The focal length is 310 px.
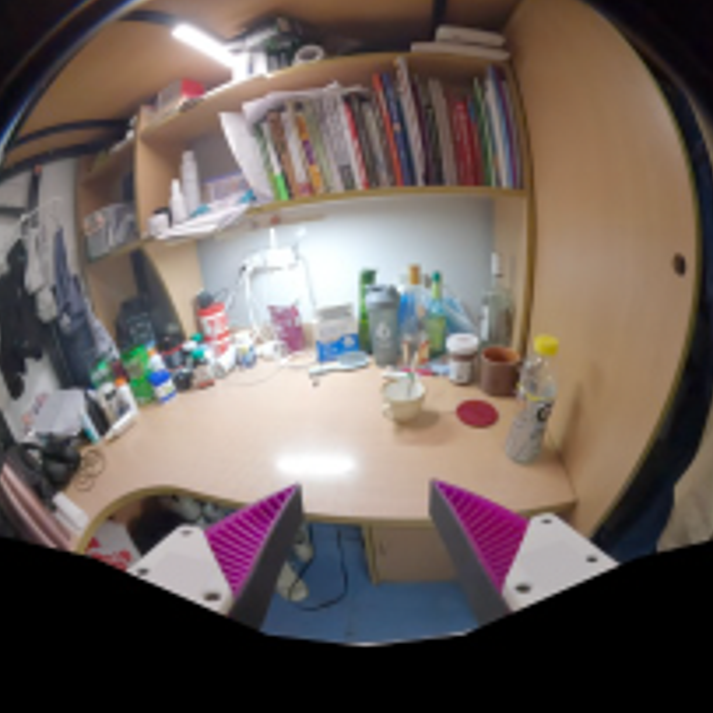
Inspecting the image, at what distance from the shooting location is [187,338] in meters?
0.93

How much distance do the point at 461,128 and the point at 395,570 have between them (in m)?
1.34

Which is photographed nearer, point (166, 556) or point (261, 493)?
point (166, 556)

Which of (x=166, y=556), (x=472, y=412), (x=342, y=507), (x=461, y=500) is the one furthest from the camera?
(x=472, y=412)

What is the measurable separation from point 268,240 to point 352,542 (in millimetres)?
1255

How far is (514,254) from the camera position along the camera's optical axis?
2.211 feet

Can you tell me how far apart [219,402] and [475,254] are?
932 millimetres

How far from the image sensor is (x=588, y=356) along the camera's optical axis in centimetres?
39.6

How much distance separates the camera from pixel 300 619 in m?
0.81

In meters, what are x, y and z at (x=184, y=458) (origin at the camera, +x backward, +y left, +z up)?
(-0.574, 0.383, -0.221)

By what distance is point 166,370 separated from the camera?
2.620ft

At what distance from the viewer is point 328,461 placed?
556 mm

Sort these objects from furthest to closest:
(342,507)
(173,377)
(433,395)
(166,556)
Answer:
(173,377), (433,395), (342,507), (166,556)

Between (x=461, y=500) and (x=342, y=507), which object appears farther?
(x=342, y=507)

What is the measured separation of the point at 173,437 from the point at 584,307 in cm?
91.0

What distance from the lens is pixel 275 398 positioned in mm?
776

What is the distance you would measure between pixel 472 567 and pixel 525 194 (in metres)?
0.71

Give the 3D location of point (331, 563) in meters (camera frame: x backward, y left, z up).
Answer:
(-1.054, 0.110, -0.852)

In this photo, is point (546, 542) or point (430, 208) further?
point (430, 208)

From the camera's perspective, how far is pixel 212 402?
78.0 cm

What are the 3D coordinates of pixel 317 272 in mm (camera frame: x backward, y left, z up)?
(-1067, 139, 302)

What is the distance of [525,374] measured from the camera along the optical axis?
0.44 m

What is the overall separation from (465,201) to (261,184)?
64.5cm
